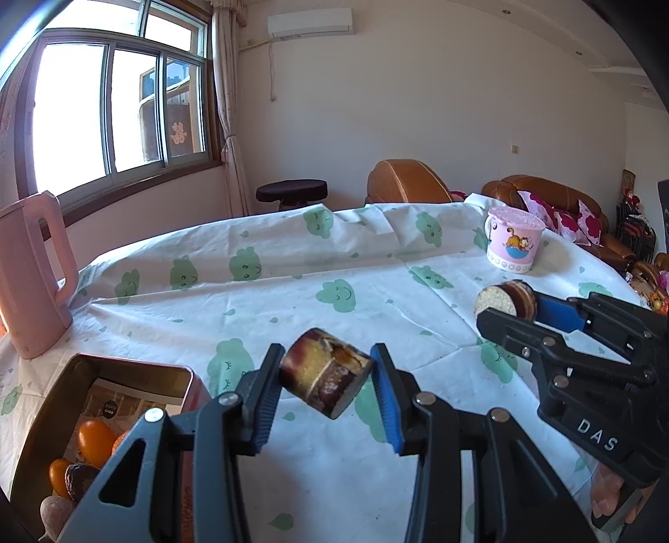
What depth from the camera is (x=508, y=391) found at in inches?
6.17

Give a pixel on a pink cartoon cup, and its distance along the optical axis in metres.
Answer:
[512, 240], 0.302 metres

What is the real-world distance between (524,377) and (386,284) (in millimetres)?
195

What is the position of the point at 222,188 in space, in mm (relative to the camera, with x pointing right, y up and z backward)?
(-926, 861, -2014)

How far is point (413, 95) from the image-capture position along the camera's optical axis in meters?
1.79

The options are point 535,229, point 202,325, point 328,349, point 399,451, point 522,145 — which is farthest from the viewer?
point 522,145

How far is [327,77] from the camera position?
1.78 metres

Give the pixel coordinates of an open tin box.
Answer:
(42, 418)

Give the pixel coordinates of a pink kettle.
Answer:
(31, 276)

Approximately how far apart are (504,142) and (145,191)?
3113mm

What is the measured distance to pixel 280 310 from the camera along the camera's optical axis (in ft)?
0.88

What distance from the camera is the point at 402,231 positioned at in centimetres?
37.3

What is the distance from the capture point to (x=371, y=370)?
0.338ft

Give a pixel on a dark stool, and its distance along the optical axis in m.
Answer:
(291,192), 1.849 m

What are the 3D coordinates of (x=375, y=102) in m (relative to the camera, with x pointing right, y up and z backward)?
(0.443, 1.676, -1.875)

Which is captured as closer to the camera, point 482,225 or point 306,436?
point 306,436

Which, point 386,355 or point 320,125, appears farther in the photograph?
point 320,125

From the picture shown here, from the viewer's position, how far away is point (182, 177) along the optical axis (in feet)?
4.82

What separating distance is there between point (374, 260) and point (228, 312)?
0.674ft

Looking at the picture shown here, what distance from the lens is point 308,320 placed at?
0.826 ft

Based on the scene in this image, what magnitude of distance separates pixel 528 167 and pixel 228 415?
10.544 feet
